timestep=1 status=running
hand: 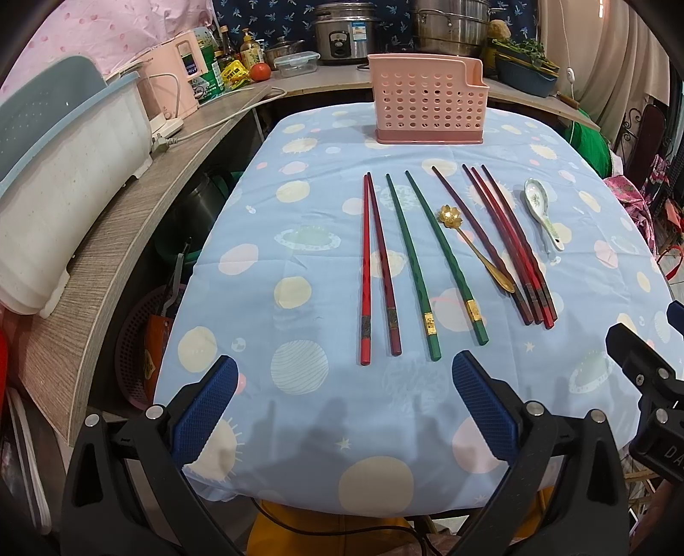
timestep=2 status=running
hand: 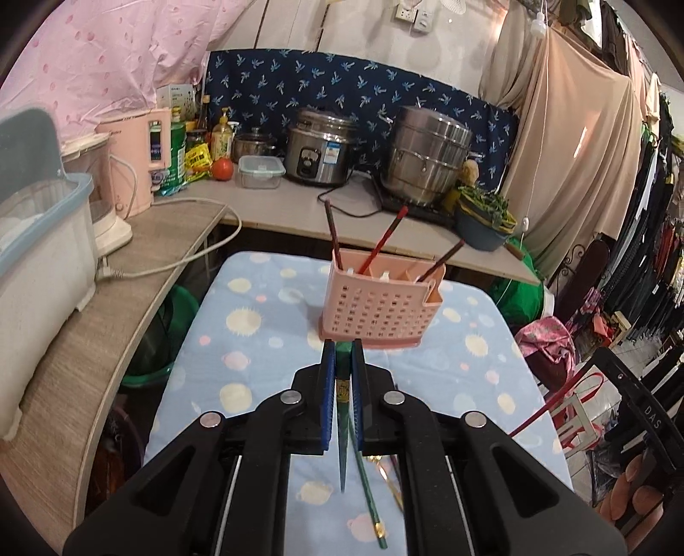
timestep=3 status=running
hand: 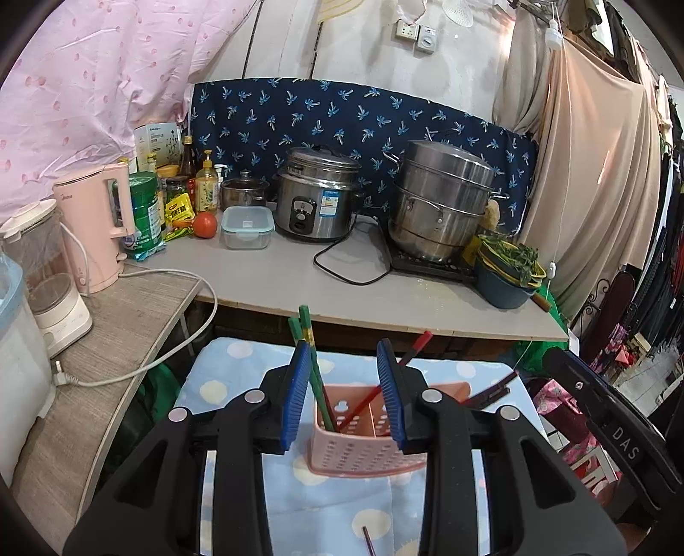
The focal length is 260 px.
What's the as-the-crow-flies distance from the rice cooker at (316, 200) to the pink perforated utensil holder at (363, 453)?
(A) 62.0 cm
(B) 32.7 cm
A
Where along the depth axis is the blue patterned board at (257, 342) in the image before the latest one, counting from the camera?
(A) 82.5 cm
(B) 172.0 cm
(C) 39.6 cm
C
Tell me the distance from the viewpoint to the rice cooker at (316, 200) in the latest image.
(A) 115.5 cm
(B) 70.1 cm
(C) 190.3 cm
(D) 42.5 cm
B
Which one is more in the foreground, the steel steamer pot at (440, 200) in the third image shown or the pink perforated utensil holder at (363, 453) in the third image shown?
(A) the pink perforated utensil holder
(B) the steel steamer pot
A
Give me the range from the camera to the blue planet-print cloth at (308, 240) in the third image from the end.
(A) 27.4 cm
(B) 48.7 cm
A
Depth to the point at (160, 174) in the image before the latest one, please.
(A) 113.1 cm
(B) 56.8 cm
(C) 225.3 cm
B
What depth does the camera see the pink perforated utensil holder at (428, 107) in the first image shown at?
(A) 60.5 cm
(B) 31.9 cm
B
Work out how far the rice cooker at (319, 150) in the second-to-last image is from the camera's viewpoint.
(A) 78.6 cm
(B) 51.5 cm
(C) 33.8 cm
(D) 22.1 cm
A
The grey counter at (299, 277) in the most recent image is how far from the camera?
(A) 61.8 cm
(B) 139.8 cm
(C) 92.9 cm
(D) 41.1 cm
A
